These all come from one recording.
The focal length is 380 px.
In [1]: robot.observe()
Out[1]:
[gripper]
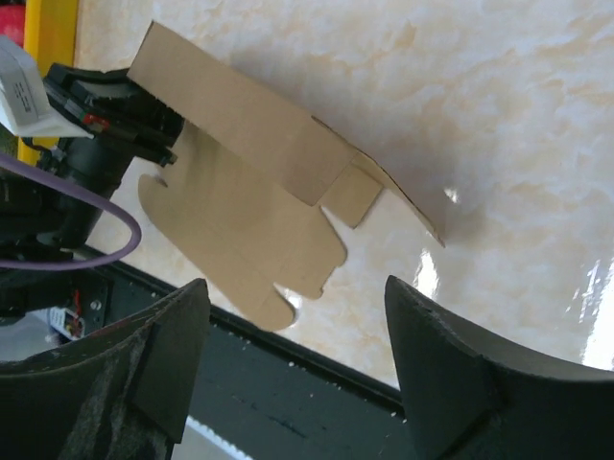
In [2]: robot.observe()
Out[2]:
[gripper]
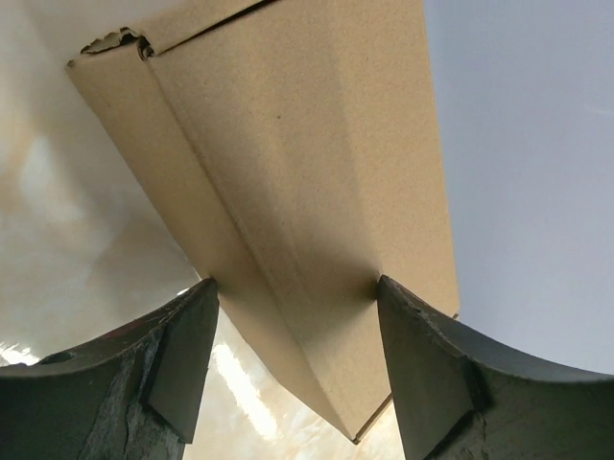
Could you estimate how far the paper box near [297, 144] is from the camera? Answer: 10.1 centimeters
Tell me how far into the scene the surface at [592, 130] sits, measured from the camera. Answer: 20.7 centimeters
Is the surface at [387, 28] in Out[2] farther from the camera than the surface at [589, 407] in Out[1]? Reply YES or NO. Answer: YES
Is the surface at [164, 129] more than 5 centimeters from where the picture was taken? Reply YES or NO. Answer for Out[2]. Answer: YES
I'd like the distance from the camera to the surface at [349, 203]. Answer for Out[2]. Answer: 12.0 centimeters
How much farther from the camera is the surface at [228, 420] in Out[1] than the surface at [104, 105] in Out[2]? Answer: 28.8 centimeters
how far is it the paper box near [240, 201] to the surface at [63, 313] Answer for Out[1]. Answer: 37.4 centimeters
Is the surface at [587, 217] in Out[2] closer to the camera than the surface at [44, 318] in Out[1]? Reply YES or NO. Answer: YES
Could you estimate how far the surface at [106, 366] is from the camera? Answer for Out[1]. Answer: 7.0 centimeters
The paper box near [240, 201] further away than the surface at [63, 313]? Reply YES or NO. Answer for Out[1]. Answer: NO
